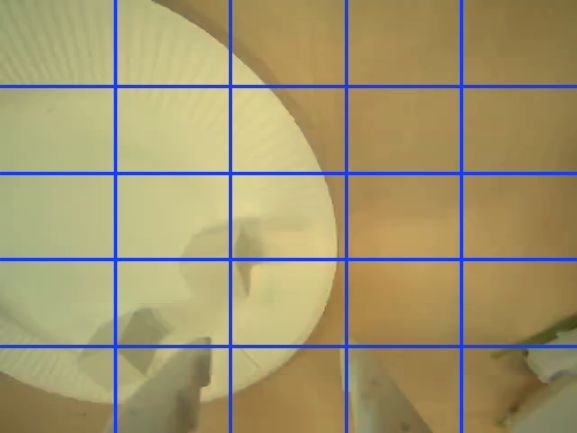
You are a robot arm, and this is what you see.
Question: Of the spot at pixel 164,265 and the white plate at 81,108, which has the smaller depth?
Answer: white plate at 81,108

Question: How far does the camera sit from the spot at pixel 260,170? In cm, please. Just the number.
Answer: 12.4

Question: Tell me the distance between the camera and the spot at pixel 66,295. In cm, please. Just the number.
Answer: 16.1

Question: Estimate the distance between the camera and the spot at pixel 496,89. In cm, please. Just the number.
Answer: 11.5

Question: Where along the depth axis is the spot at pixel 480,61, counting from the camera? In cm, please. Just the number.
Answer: 11.1

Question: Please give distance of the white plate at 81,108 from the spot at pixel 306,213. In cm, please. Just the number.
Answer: 9.6

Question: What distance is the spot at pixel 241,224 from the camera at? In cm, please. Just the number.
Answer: 13.9

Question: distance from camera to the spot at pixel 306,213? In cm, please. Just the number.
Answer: 13.1

